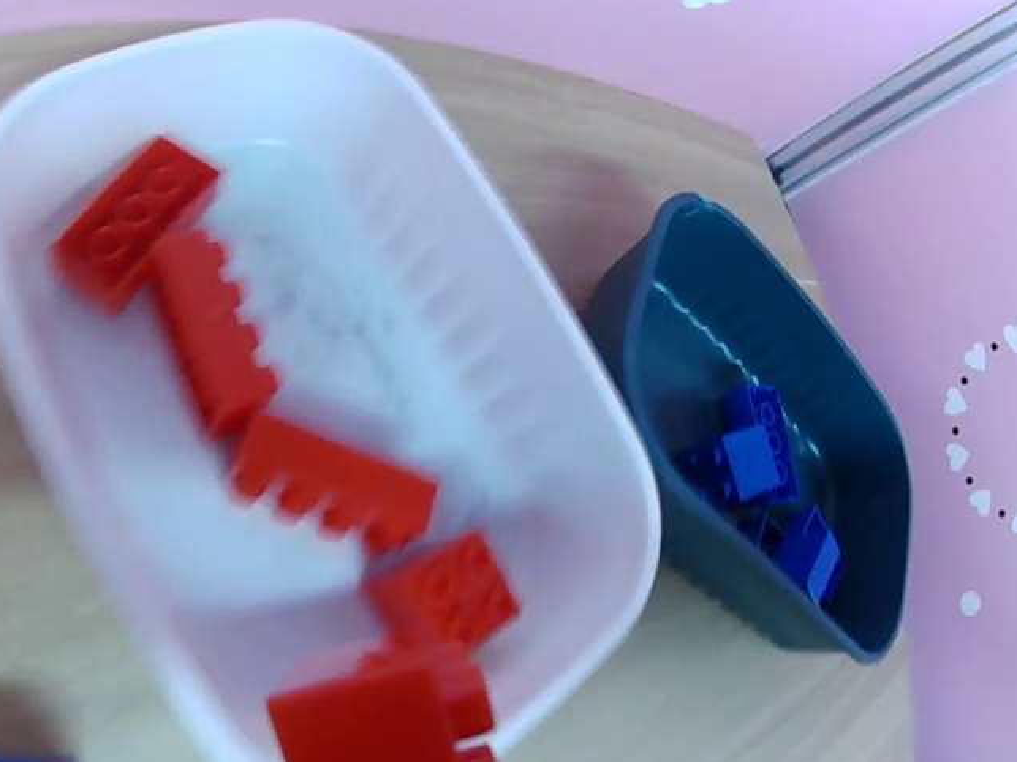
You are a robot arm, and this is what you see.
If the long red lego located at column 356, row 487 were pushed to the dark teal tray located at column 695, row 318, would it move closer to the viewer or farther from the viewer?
Farther
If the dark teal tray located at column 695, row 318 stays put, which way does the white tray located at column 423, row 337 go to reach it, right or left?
Right
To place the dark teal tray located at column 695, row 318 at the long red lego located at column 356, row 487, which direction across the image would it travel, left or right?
Left
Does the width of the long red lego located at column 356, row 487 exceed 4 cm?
No
